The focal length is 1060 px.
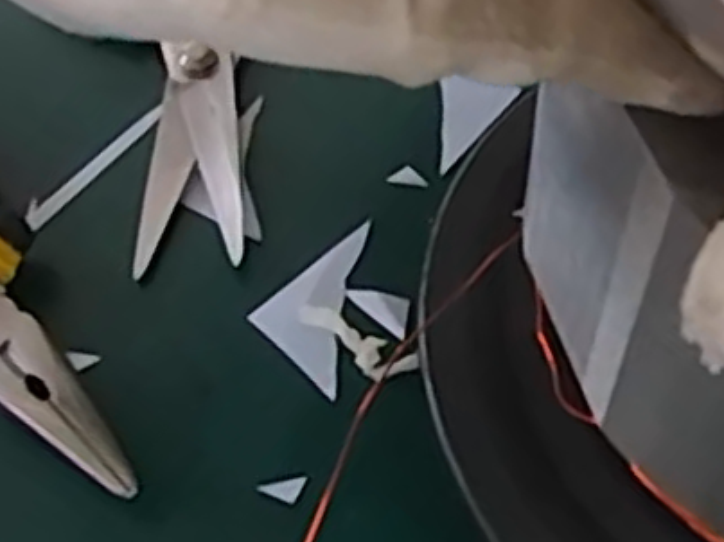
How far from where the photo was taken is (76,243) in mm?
283

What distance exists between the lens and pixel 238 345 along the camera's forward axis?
26.1cm

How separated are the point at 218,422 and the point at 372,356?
3.9cm

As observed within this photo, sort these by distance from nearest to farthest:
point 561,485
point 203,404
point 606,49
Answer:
point 606,49
point 561,485
point 203,404

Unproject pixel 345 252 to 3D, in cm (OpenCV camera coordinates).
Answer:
(-0.4, -0.5, 27.3)

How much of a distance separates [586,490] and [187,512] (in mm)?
88

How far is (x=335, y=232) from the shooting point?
0.28 m

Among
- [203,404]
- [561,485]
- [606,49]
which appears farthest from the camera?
[203,404]

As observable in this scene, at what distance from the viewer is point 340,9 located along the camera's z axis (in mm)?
135

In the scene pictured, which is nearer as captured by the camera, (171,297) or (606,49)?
(606,49)

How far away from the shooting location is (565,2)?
0.431 ft

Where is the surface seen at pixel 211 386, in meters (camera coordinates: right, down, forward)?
(-0.035, 0.027, 0.257)

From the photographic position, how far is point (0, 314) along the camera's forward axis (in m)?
0.25

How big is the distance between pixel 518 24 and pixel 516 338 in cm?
12.6

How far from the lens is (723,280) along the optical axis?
93 mm

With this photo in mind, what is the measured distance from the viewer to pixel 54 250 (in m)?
0.28

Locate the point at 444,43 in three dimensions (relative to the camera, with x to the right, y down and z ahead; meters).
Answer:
(0.011, -0.029, 0.135)

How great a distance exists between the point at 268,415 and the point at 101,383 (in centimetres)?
4.1

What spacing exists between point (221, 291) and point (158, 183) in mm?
37

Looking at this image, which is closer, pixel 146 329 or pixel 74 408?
pixel 74 408

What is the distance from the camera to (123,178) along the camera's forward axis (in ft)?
0.96

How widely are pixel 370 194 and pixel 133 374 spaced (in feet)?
0.25

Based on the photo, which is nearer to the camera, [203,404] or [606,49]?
[606,49]
